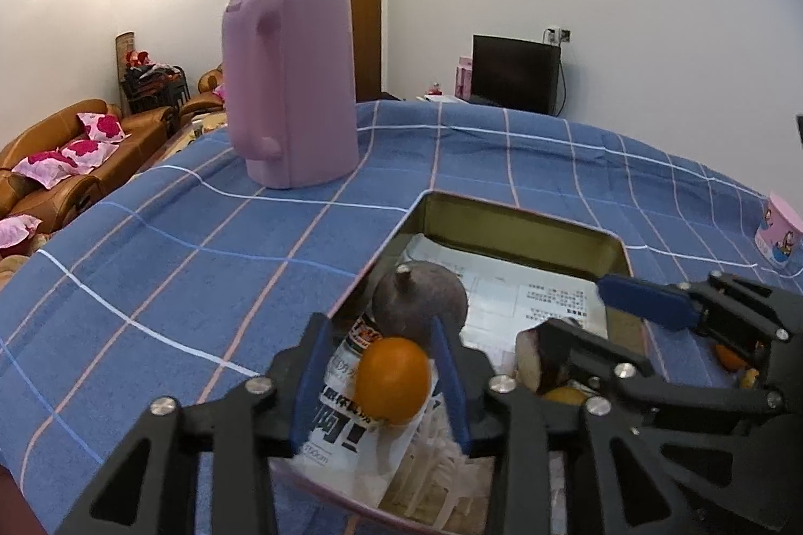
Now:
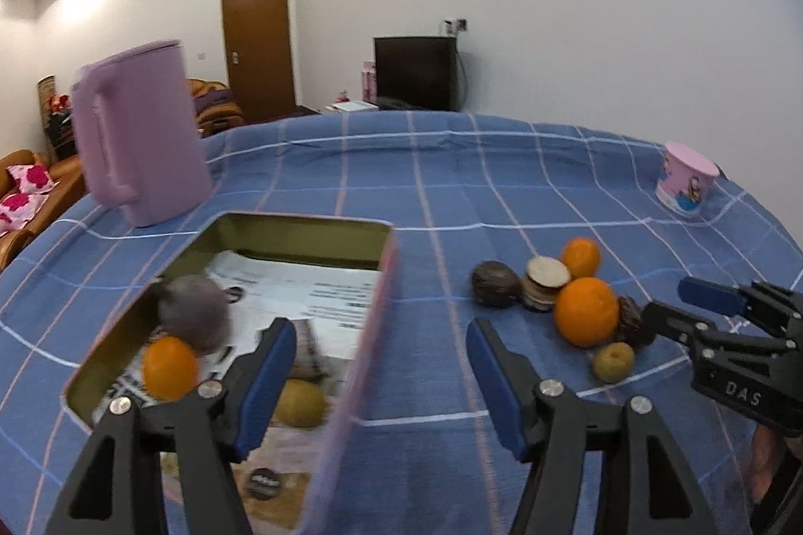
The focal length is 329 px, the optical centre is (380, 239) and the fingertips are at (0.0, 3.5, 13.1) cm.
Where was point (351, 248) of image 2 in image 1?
[566, 252]
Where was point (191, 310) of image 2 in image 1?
[439, 307]
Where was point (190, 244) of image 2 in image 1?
[404, 221]
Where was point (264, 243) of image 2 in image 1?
[466, 232]
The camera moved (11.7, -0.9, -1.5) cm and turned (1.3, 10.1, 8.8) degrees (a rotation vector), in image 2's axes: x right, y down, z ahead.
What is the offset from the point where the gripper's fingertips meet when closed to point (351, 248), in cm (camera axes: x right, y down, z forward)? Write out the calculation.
Same point in image 1: (566, 252)
Lens distortion: too large to triangulate
Depth by eye ~ 24.3 cm
Right of the camera = (x - centre x) * depth / focal length = (351 - 380) * 24.3 / 329 = -2.1 cm
Down from the camera = (y - centre y) * depth / focal length = (248 - 239) * 24.3 / 329 = 0.7 cm
Offset = (right, down, depth) - fingertips = (-2.1, 0.7, 24.3) - (0.0, 3.5, 13.1) = (-2.1, -2.8, 11.2) cm
Between the fingers? no
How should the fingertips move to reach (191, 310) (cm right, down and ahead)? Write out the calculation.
Same point in image 1: (439, 307)
Lens distortion: too large to triangulate
Depth by eye ~ 16.5 cm
Right of the camera ~ -10.9 cm
Down from the camera ~ 4.1 cm
Offset = (right, down, depth) - fingertips = (-10.9, 4.1, 16.5) - (0.0, 3.5, 13.1) = (-10.9, 0.6, 3.4) cm
Between the fingers? no
